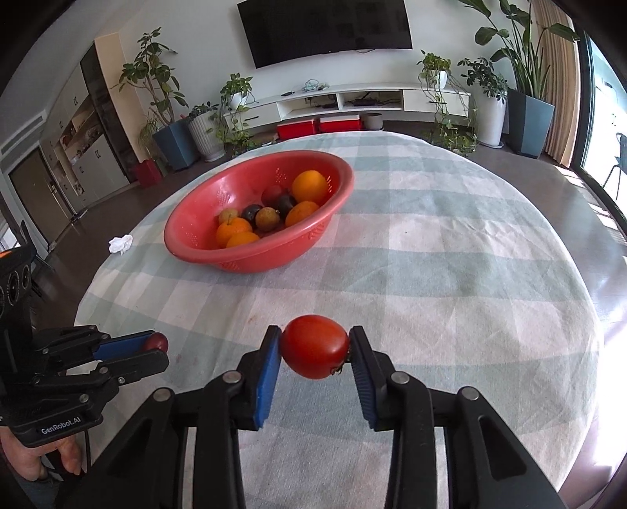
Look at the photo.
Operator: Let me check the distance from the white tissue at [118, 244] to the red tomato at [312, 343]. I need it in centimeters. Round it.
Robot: It comes to 40 centimeters.
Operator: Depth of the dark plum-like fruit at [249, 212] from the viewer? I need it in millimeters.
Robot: 257 millimeters, roughly.
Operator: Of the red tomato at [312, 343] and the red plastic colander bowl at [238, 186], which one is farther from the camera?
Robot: The red plastic colander bowl is farther.
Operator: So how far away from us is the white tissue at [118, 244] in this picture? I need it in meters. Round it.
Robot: Approximately 0.31 meters.
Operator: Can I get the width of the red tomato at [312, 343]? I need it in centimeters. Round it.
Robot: The red tomato at [312, 343]: about 3 centimeters.
